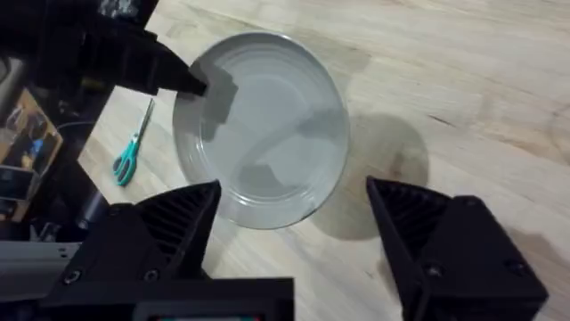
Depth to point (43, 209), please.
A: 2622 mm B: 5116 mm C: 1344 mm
C
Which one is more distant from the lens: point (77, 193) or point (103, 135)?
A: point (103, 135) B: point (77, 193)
B
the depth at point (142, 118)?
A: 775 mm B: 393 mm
A
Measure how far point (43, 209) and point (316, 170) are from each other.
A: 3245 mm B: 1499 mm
B
